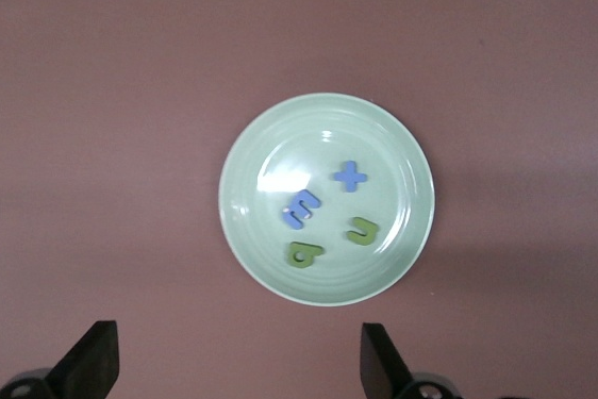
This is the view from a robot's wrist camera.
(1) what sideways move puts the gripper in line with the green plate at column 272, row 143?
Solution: right 0.7 in
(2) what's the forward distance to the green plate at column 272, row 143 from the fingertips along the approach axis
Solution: about 9.9 in
